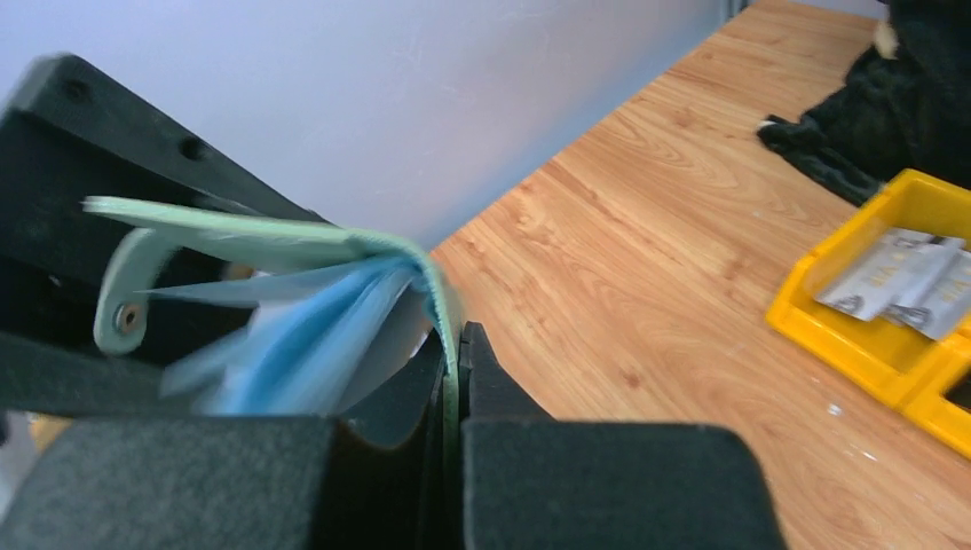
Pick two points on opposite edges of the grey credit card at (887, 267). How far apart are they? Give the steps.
Actual size ~ 5.3 cm
Endpoints: (870, 248), (909, 292)
Size in pixels = sqrt((909 - 870)**2 + (292 - 248)**2) = 59 px
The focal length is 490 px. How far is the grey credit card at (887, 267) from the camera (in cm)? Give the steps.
Depth = focal length * actual size / size in pixels = 490 * 5.3 / 59 = 44.0 cm
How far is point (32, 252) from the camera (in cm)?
14.3
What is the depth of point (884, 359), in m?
0.431
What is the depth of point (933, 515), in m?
0.366
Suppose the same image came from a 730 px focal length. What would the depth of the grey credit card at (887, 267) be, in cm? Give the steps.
Depth = focal length * actual size / size in pixels = 730 * 5.3 / 59 = 65.6 cm
